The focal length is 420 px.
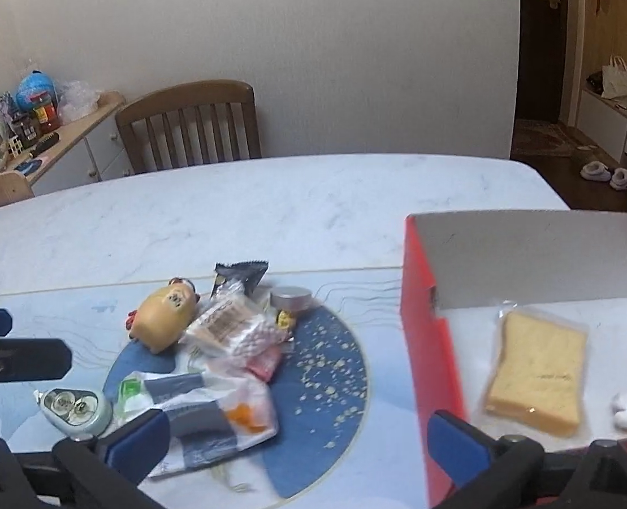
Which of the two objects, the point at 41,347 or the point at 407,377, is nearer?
the point at 41,347

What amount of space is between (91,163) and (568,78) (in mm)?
3116

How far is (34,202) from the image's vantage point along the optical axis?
2.474ft

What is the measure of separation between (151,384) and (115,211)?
1.475ft

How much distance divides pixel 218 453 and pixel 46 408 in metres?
0.19

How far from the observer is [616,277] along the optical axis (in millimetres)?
362

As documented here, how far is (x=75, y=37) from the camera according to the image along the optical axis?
1.11 m

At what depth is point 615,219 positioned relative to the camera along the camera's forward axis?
0.33 metres

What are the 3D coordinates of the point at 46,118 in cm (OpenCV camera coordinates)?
(-84.0, -47.1, 110.9)

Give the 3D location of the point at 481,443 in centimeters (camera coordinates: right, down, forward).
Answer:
(4.3, 4.6, 9.3)

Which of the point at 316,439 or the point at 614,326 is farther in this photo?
the point at 614,326

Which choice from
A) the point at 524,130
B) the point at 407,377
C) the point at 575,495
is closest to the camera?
the point at 575,495

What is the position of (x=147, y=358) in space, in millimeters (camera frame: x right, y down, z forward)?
(-165, 99, 384)

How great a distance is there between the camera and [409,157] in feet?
2.22

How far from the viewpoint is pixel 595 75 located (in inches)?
91.59

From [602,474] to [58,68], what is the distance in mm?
1618

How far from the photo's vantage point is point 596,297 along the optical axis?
38.0 centimetres

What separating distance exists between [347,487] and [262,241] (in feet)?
1.06

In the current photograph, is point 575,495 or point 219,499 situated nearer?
point 575,495

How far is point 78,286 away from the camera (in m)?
0.49

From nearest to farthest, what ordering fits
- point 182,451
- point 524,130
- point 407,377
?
1. point 182,451
2. point 407,377
3. point 524,130

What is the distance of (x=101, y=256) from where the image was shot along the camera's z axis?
0.54 meters

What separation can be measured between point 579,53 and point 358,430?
3.20 metres
